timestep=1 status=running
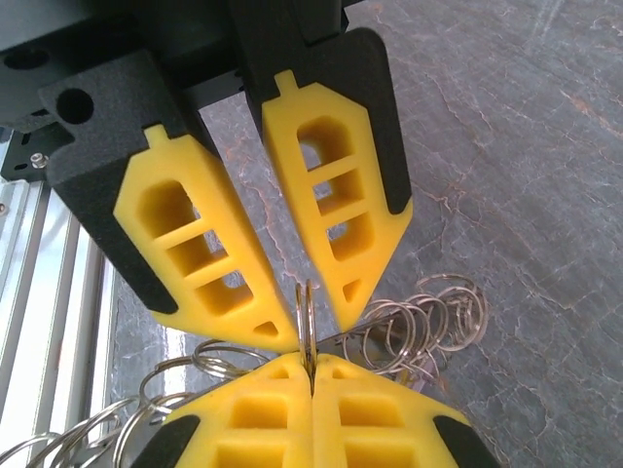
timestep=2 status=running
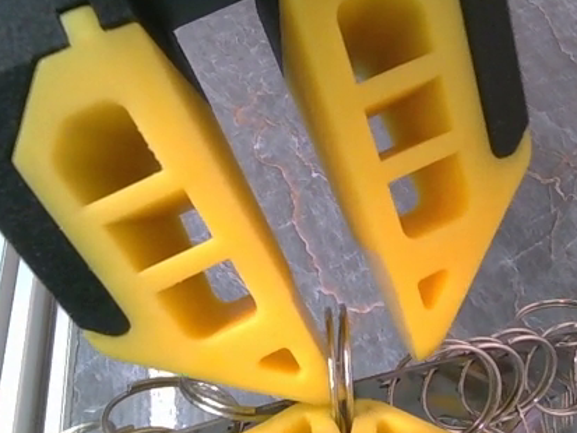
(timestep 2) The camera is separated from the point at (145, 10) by 8 centimeters.
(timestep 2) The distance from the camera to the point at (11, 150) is 7 centimeters.
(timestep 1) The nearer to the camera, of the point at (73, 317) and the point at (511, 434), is the point at (511, 434).
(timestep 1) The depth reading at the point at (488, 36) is 39 centimeters.
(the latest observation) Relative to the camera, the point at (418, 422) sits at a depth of 8 centimeters.
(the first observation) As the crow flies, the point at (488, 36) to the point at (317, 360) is 42 centimeters.
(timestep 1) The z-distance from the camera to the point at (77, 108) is 7 centimeters.
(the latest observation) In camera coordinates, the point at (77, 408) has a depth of 25 centimeters.
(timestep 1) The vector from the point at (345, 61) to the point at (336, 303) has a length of 6 centimeters.
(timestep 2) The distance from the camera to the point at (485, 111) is 7 centimeters.
